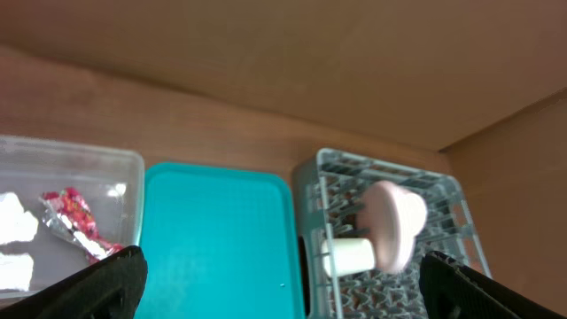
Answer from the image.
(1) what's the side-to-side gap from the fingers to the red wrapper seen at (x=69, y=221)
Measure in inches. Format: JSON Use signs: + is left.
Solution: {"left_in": 11.8}
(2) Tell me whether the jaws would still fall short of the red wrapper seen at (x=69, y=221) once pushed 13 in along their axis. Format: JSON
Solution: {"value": false}
